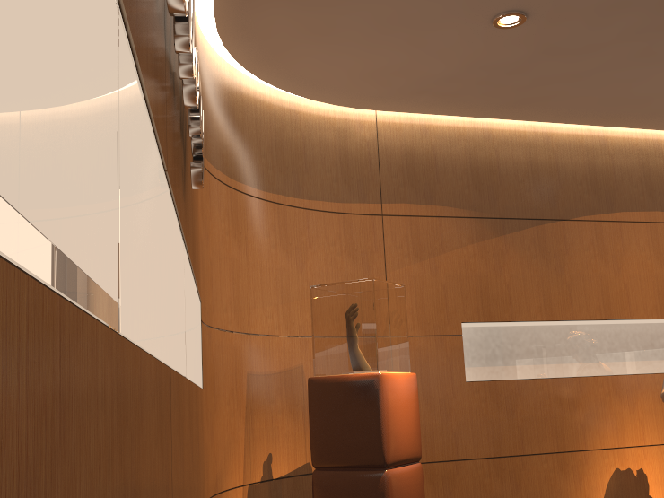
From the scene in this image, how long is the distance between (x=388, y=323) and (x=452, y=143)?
192 centimetres

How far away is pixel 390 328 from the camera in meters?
4.33

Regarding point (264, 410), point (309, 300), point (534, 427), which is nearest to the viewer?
point (264, 410)

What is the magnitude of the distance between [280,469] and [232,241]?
136cm

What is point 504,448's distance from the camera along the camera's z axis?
17.7ft

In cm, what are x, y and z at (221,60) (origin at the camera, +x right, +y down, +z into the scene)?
(-64, -109, 462)

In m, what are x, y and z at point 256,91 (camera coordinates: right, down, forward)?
(-0.47, -0.98, 4.97)

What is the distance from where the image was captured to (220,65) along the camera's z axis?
461cm

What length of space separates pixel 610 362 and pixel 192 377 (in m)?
4.01

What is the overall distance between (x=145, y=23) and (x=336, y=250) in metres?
4.00

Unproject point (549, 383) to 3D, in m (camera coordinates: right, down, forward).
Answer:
(1.53, 0.95, 5.60)

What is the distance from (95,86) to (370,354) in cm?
350

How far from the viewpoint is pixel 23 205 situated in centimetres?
48

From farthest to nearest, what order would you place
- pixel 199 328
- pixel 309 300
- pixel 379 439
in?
1. pixel 309 300
2. pixel 379 439
3. pixel 199 328

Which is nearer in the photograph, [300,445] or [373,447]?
[373,447]

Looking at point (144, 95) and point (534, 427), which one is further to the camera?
point (534, 427)

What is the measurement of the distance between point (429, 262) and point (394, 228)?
1.11 ft

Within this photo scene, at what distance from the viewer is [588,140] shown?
611 cm

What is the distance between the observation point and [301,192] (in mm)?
5155

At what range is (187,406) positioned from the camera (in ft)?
7.32

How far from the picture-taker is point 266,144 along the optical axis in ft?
16.3

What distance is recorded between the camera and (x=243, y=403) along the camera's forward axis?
14.4 ft

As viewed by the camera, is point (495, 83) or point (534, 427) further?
point (534, 427)
